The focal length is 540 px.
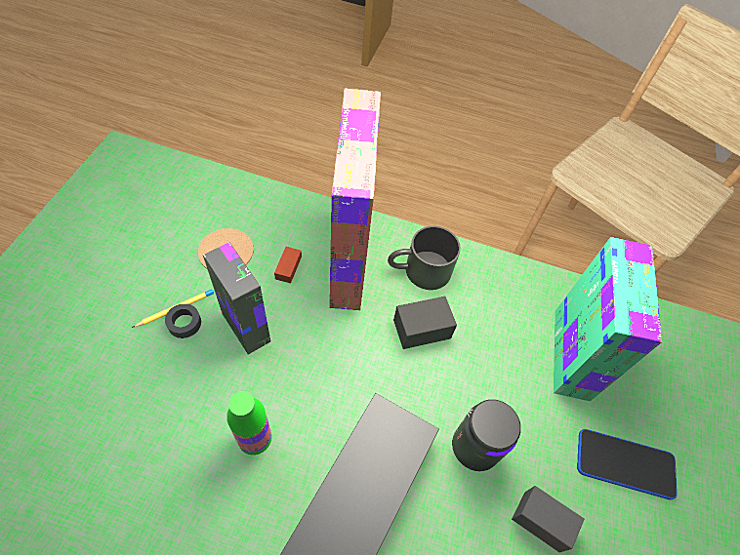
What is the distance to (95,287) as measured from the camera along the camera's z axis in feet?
2.928

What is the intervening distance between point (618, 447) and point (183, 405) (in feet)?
2.125

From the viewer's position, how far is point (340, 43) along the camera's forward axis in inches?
104.74

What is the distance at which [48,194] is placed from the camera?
6.685ft

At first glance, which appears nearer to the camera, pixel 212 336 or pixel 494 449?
pixel 494 449

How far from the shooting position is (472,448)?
71.3 centimetres

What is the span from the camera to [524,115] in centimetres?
247.2

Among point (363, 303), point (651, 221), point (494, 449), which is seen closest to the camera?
point (494, 449)

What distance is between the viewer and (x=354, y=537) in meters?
0.673

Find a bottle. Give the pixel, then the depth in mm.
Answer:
(249, 423), 672 mm

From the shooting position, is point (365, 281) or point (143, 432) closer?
point (143, 432)

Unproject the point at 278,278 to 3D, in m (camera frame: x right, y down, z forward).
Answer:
(-0.155, 0.002, 0.919)

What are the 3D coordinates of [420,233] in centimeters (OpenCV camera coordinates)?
(8.5, -7.5, 91.6)

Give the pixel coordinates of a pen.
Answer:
(165, 311)

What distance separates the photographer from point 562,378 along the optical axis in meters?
0.820

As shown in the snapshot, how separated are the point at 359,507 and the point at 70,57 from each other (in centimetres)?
257.9

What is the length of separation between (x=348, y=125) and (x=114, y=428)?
54.0 cm

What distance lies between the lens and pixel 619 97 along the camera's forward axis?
2.594 meters

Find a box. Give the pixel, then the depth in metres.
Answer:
(352,196), 0.663 metres

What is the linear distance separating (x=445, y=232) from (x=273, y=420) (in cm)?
41.3
